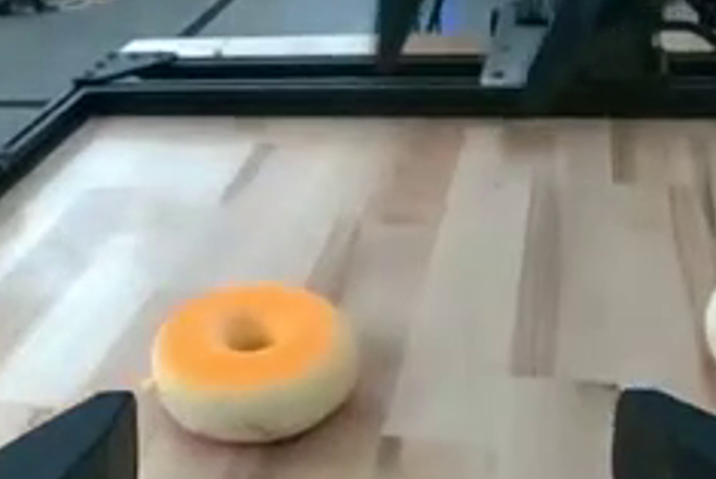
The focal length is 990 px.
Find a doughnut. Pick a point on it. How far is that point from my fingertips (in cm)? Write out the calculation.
Where the fingertips would meet: pixel (384, 426), depth: about 11.0 cm
Doughnut: pixel (254, 346), depth: about 40.5 cm
Ahead = object depth - fingertip depth = 40.5 - 11.0 = 29.5 cm
Right of the fingertips: about -2.6 cm
Down from the fingertips: about 1.9 cm
Distance = sqrt(ahead^2 + right^2 + down^2) = sqrt(29.5^2 + (-2.6)^2 + 1.9^2) = 29.7 cm
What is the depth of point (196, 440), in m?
0.39
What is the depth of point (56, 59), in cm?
373.4
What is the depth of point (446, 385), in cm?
40.1
